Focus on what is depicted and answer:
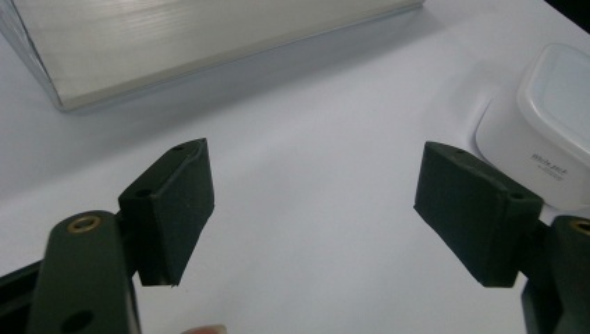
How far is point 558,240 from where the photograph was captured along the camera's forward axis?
2.53 inches

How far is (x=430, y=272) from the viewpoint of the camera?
0.212 meters

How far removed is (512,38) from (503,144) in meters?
0.232

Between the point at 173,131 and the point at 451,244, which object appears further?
the point at 173,131

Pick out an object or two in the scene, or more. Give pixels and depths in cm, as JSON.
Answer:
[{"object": "container", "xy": [548, 117], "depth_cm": 21.6}]

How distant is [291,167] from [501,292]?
178mm

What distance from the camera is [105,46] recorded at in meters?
0.220

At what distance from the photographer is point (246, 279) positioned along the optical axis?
0.597ft

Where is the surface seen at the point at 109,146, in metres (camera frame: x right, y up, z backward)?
(-0.124, 0.014, -0.201)

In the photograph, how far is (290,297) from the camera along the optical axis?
18.3 centimetres

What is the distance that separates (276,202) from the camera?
0.210 meters

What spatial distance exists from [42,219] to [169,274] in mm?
147

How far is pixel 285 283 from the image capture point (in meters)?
0.186

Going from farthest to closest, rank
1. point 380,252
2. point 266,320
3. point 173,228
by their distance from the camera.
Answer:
point 380,252 > point 266,320 > point 173,228

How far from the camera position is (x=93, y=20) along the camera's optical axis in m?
0.229

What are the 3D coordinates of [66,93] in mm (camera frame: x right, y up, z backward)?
(-151, 48, -197)

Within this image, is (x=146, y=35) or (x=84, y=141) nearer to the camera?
(x=84, y=141)

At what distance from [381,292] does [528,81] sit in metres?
0.198
